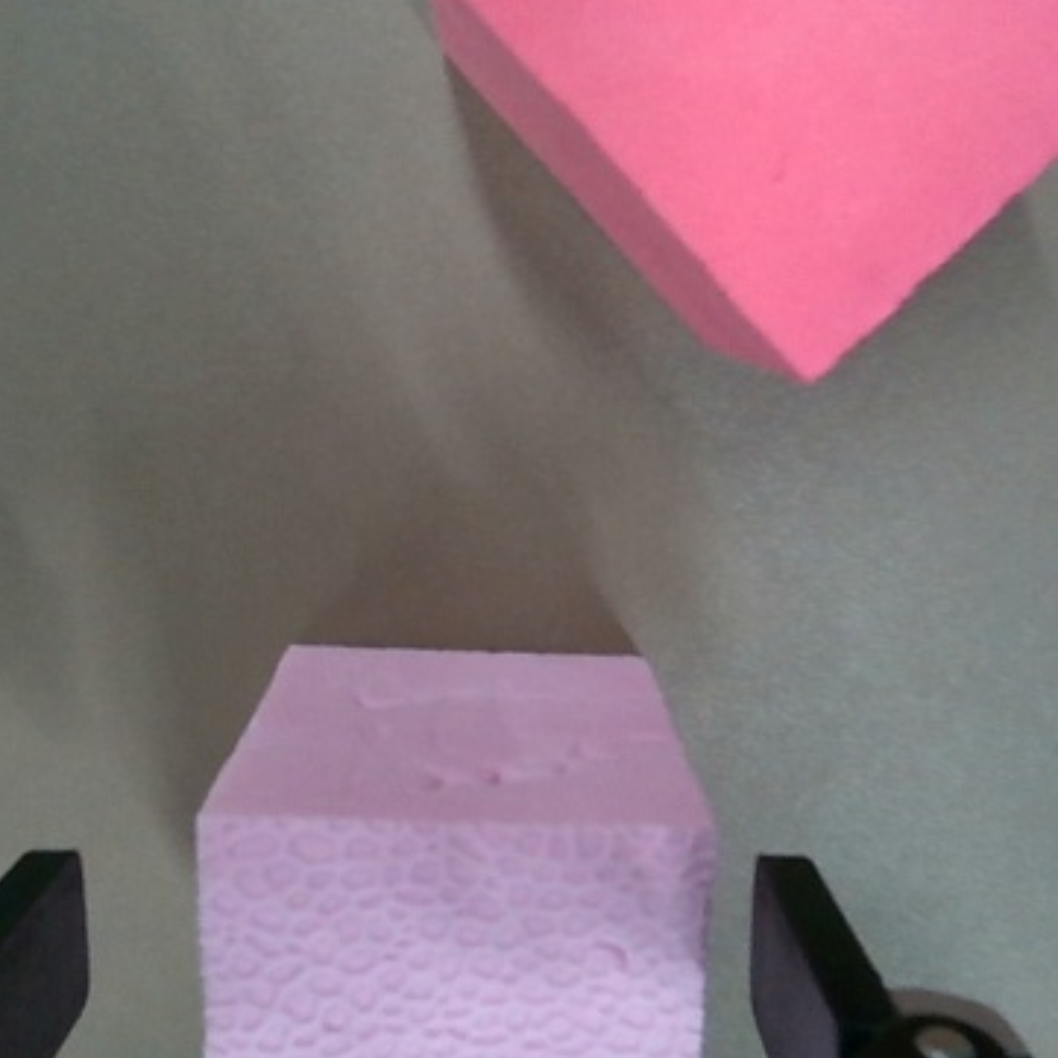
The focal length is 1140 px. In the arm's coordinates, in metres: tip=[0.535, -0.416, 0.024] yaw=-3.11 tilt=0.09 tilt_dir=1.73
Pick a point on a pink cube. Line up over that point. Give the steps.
Pink cube: pixel (449, 904)
Spot straight below the gripper: (418, 919)
Gap right in the picture ≈ 0.006 m
Gap up in the picture ≈ 0.020 m
Picture right, in the arm's axes = (cos(yaw), sin(yaw)) = (cos(-3.11), sin(-3.11)) = (-1.000, -0.032)
Picture up, in the arm's axes = (-sin(yaw), cos(yaw)) = (0.032, -1.000)
Move = gap right * picture right + gap up * picture up = 0.006 * (-1.000, -0.032) + 0.020 * (0.032, -1.000) = (-0.005, -0.020) m
Target = tip + move = (0.535, -0.416) + (-0.005, -0.020) = (0.530, -0.436) m
Length of the move = sqrt((-0.005)^2 + (-0.020)^2) = 0.021 m
Lined up already (within 0.02 m)? 0.021 >= 0.02, so no
